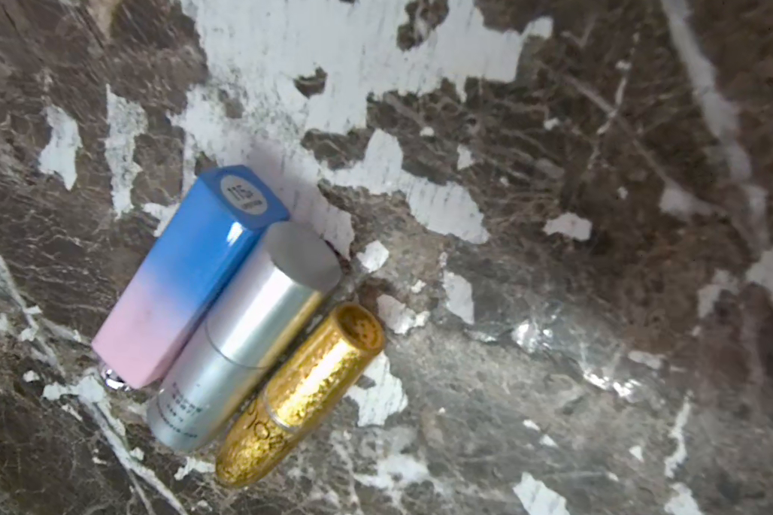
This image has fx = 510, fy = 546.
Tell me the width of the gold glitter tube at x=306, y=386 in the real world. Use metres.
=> 0.018 m
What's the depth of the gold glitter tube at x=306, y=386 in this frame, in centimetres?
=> 13.9 cm
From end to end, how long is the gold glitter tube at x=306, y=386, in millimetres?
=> 71 mm
